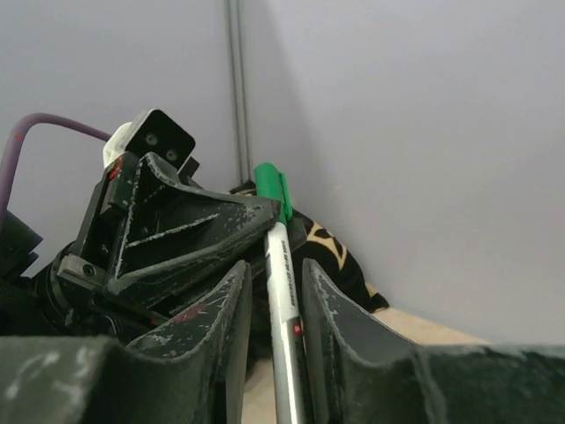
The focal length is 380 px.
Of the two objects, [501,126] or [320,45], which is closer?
[501,126]

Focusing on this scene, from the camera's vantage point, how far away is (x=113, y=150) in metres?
0.258

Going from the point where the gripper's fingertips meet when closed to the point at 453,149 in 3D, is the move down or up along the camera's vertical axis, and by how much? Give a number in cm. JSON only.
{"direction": "up", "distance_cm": 13.4}

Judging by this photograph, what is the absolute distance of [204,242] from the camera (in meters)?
0.171

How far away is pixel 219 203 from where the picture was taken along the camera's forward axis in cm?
18.0

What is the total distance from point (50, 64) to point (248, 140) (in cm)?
46.5

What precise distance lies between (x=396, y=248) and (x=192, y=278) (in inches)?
27.40

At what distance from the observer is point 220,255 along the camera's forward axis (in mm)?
162

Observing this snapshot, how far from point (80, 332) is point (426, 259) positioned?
68.9 centimetres

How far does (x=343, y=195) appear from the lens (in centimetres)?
85.4

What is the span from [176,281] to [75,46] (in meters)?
0.631

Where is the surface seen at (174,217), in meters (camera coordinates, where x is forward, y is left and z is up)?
(0.199, 0.056, -0.003)

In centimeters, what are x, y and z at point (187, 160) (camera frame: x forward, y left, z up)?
(28.9, 7.1, 3.9)

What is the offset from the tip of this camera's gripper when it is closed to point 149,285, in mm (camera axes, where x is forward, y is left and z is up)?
(22, 58, -11)

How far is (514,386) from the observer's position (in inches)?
1.34

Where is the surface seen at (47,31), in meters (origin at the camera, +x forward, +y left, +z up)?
(0.601, 0.370, 0.284)

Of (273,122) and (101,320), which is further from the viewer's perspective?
(273,122)

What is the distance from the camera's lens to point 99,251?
191 millimetres

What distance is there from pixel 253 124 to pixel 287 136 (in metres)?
0.108

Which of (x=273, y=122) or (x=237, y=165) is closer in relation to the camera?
(x=273, y=122)

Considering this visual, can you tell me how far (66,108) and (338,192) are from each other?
21.67 inches

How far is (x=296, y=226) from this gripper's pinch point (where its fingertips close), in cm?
2.9

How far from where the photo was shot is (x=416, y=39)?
0.669 metres

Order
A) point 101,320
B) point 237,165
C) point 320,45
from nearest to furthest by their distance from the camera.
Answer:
point 101,320 < point 320,45 < point 237,165

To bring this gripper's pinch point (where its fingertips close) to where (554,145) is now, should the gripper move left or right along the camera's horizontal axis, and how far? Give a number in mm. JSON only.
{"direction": "right", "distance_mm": 428}

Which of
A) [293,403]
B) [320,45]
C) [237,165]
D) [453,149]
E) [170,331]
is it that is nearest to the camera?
[170,331]

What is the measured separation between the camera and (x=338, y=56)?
77.0 centimetres
